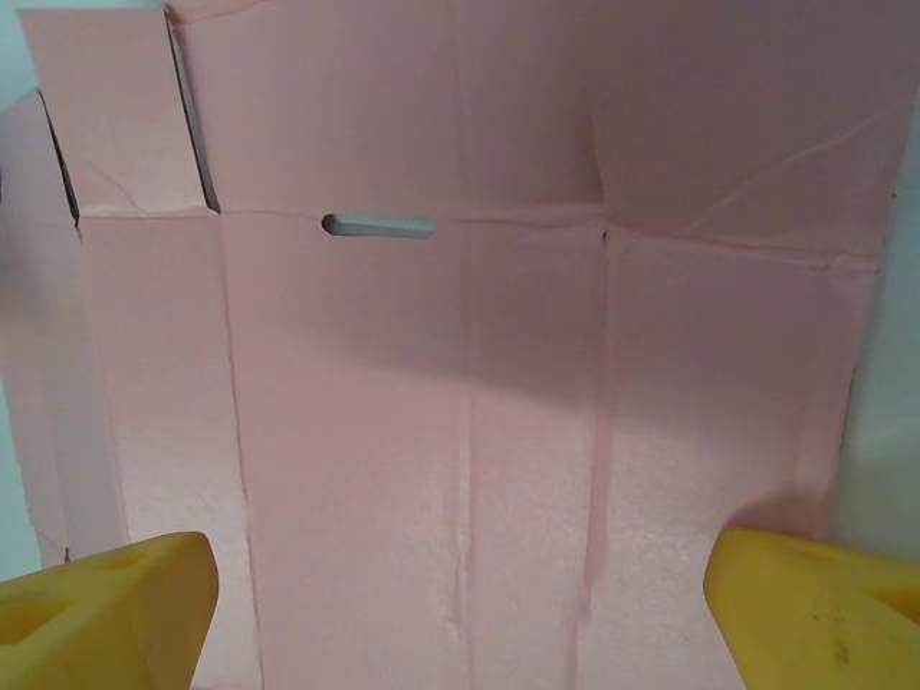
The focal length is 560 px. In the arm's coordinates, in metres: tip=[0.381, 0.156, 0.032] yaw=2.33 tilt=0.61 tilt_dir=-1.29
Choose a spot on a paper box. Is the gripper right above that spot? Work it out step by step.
Paper box: at (475, 403)
Going straight down, the gripper lands at: (517, 512)
Error right in the picture ≈ -0.009 m
Error up in the picture ≈ 0.021 m
Picture right, in the arm's axes = (cos(yaw), sin(yaw)) = (cos(2.33), sin(2.33)) = (-0.688, 0.725)
Picture up, in the arm's axes = (-sin(yaw), cos(yaw)) = (-0.725, -0.688)
Move = error right · picture right + error up · picture up = -0.009 · (-0.688, 0.725) + 0.021 · (-0.725, -0.688) = (-0.009, -0.021) m
New position = tip + move = (0.381, 0.156) + (-0.009, -0.021) = (0.372, 0.135) m
Distance to move = √((-0.009)² + (-0.021)²) = 0.023 m
Lined up (within 0.02 m)? 0.023 ≥ 0.02, so no
